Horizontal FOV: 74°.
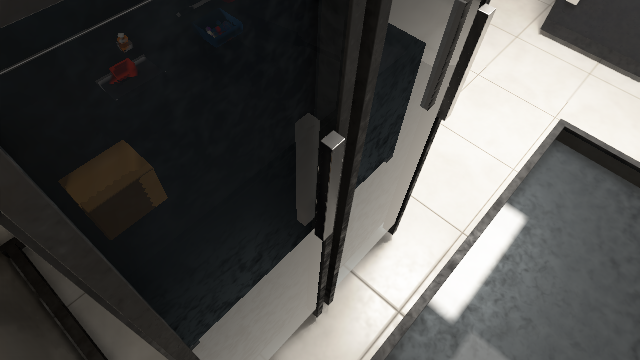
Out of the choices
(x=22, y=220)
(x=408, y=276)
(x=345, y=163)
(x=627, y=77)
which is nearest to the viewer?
(x=22, y=220)

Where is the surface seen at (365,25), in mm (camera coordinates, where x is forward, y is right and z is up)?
(763, 82, 278)

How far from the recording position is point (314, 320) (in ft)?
6.752

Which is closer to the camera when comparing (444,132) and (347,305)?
(347,305)

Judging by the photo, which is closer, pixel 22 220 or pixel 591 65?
pixel 22 220

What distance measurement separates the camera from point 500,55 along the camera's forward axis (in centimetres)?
322.1

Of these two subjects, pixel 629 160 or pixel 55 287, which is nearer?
pixel 629 160

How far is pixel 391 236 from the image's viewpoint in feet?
7.638

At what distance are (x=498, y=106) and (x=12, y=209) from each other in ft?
9.799

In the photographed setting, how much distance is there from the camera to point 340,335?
202.3 centimetres

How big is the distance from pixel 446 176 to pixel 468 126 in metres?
0.461

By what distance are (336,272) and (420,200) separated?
936 mm

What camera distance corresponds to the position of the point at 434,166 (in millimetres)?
2608

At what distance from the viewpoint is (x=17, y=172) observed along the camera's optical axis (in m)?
0.385

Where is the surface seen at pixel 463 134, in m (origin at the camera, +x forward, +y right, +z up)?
(2.763, 0.936, 0.297)

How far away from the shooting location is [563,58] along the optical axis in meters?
3.230

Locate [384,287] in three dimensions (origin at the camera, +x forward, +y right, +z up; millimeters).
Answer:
(2164, 329, -549)

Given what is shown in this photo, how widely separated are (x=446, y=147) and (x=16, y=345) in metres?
2.340

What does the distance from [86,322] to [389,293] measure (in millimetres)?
1471

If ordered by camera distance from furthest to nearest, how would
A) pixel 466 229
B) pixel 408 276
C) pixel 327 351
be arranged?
pixel 466 229 > pixel 408 276 > pixel 327 351

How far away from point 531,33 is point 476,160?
146.9 cm

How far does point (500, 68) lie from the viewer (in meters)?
3.138

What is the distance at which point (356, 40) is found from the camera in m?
0.719
